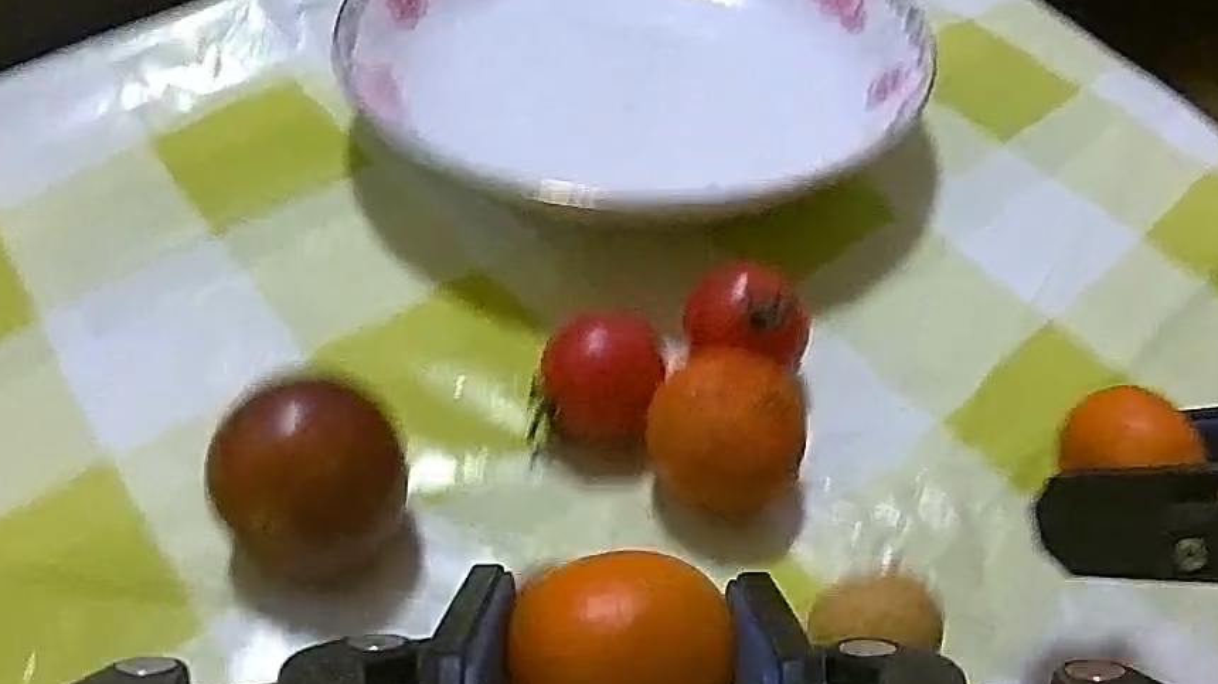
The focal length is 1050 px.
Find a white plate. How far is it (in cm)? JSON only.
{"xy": [592, 46], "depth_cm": 34.0}
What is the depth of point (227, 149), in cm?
30.8
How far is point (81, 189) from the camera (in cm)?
29.0
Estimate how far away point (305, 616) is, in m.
0.21
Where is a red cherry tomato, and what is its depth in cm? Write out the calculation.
Pixel: (741, 308)
Edges: (689, 297), (809, 323)
Span in the image = √((809 − 689)² + (323 − 297)²) = 123 px
Physical span ≈ 2.8 cm
Depth = focal length × physical span / span in the image = 1050 × 2.8 / 123 = 23.9 cm
